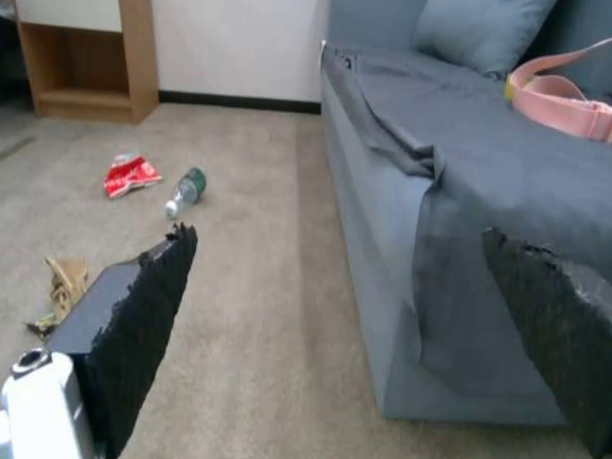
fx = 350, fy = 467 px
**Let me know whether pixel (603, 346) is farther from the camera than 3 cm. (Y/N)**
Y

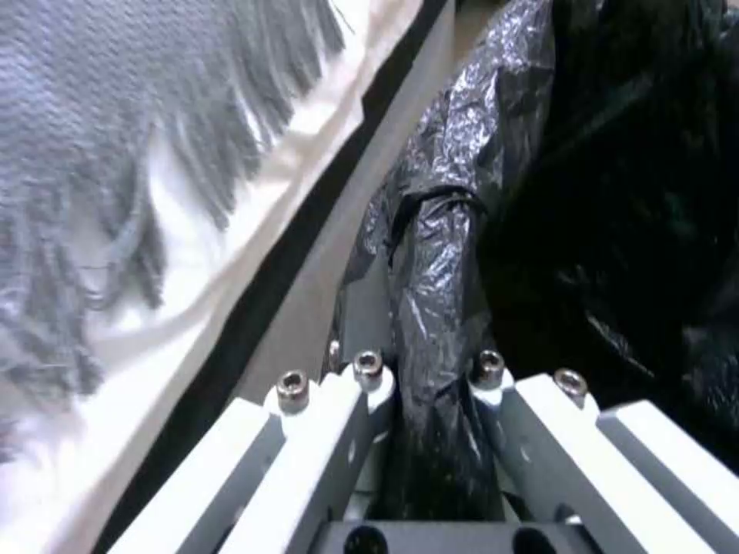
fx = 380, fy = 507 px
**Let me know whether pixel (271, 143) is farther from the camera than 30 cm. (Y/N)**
Y

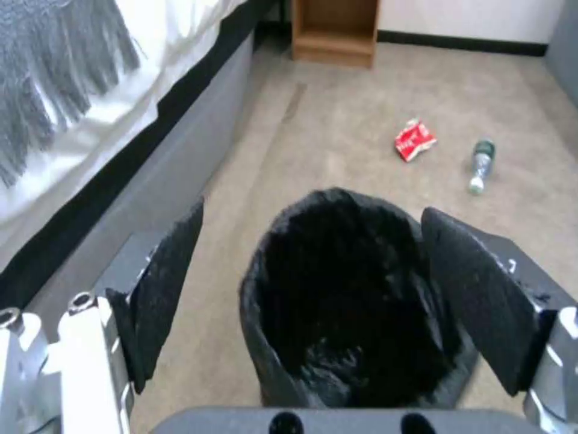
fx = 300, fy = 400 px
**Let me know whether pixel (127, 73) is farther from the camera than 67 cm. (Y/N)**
N

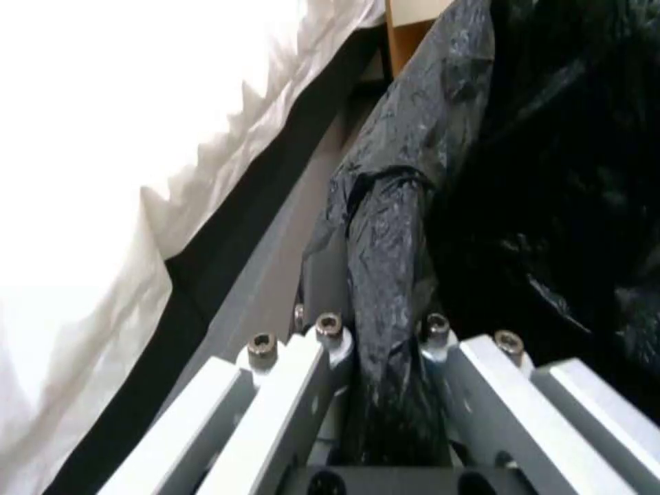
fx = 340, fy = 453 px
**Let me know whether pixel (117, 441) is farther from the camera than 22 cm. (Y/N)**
Y

